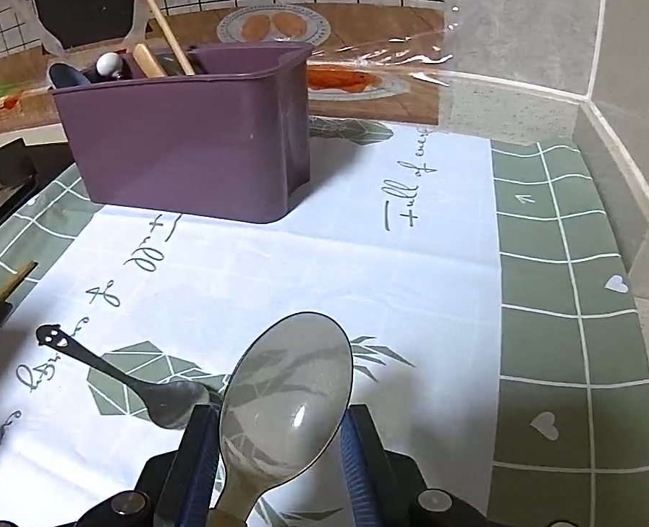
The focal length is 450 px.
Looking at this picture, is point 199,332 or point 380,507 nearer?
point 380,507

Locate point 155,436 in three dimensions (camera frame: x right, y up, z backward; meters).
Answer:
(-0.077, -0.079, -0.183)

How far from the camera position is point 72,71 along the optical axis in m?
0.287

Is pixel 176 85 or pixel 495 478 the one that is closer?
pixel 495 478

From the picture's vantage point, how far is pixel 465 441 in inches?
7.06

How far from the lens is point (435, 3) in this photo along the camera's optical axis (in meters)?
0.348

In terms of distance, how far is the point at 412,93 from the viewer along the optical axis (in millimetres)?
400

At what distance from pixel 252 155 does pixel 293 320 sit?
0.151m

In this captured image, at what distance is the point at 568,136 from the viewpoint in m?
0.372

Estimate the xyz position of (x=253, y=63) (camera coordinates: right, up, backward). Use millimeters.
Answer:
(-48, 146, -299)

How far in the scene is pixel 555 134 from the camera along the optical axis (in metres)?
0.375

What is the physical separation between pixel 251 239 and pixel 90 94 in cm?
15.6

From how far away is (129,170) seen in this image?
302mm

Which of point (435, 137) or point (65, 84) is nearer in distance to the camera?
point (65, 84)

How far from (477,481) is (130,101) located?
293 mm

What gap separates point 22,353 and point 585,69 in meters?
0.508

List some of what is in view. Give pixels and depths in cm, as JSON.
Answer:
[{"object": "purple utensil bin", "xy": [196, 139], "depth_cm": 26.9}, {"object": "translucent grey rice paddle", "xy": [283, 400], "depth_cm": 12.7}]

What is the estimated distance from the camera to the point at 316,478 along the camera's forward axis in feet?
0.554
